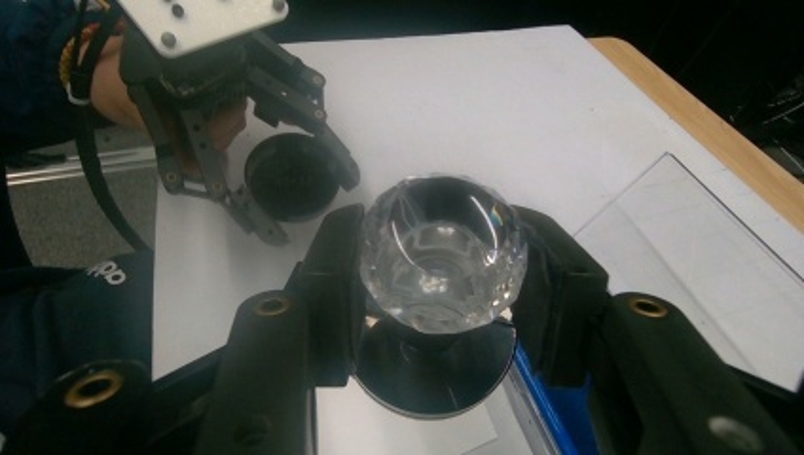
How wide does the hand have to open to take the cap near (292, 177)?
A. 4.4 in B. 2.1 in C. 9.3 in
B. 2.1 in
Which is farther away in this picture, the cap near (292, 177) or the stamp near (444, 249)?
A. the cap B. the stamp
A. the cap
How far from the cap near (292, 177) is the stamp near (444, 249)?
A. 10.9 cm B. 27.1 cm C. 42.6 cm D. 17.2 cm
D. 17.2 cm
